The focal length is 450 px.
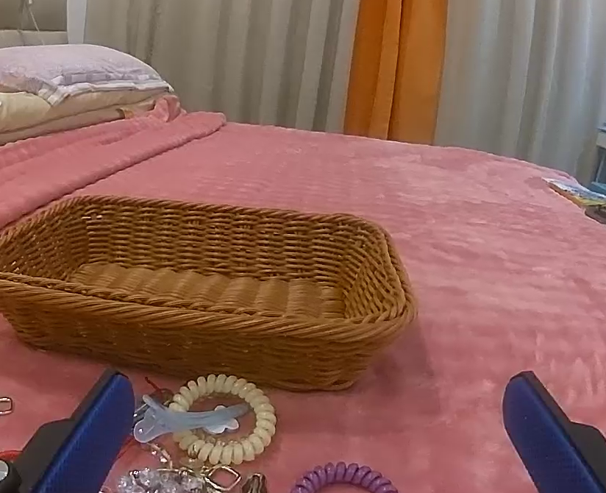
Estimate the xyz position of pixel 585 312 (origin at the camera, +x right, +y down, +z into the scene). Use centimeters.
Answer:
(27.2, 6.3, 37.5)

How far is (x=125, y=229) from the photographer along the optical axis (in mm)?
391

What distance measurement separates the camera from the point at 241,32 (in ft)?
6.250

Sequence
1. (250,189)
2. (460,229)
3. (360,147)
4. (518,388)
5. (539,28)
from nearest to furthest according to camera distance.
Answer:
1. (518,388)
2. (460,229)
3. (250,189)
4. (360,147)
5. (539,28)

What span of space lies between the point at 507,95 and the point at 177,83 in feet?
5.130

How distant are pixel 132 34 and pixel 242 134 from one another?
4.124ft

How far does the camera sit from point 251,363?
244mm

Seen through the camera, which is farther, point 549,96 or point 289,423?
point 549,96

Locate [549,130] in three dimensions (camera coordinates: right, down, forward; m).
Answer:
(1.179, -0.563, 1.902)

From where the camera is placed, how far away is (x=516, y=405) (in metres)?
0.094

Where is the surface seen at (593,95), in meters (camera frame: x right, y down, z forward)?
(1.409, -0.750, 1.802)

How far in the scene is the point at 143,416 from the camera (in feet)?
0.696

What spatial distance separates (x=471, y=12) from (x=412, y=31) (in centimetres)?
30.6

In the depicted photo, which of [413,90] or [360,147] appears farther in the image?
[413,90]

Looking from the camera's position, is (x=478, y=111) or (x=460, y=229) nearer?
(x=460, y=229)

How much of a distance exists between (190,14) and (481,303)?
2.044 meters

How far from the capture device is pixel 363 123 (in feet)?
6.579

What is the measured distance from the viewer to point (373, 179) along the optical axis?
0.826 m

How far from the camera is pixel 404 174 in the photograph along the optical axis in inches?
36.05

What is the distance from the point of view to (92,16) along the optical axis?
196.6cm

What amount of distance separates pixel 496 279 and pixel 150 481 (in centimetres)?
37.6

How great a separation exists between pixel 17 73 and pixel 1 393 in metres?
0.865

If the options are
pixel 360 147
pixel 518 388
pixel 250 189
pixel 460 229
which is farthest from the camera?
pixel 360 147
